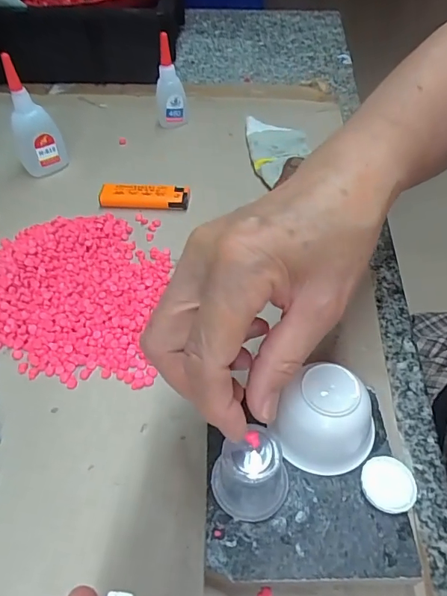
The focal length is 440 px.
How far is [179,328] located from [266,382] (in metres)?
0.045

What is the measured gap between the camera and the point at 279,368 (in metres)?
0.189

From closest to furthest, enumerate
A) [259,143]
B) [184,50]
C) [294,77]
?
[259,143] → [294,77] → [184,50]

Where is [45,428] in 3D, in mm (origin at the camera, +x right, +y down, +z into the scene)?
(-106, 78, 265)

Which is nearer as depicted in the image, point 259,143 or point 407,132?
point 407,132

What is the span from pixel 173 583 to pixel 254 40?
763 mm

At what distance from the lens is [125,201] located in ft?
1.329

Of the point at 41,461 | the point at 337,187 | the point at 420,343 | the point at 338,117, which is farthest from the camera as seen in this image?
the point at 338,117

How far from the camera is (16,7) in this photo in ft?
1.749

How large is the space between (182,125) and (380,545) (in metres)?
0.456

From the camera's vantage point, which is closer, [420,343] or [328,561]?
[328,561]

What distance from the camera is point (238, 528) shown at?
21.2 centimetres

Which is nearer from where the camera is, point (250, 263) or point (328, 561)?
point (250, 263)

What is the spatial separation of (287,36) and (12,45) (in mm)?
429

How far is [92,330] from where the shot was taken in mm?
305

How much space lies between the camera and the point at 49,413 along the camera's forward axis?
0.271m

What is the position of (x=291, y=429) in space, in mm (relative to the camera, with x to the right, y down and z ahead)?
(35, 68, 227)

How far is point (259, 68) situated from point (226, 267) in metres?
0.582

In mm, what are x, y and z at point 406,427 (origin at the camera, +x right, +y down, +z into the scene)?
(112, 80, 271)

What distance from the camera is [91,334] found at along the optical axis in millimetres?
303

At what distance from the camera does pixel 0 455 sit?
0.831 ft

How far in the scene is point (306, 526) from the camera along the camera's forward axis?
0.213 m

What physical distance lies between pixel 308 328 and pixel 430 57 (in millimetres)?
196
